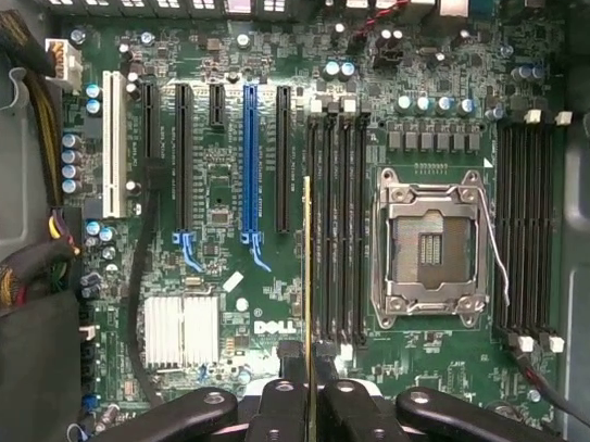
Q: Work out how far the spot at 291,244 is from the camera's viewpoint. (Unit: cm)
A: 27.2 centimeters.
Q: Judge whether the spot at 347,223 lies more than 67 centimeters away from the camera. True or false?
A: False.
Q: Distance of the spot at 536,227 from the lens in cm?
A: 28.1 centimeters.
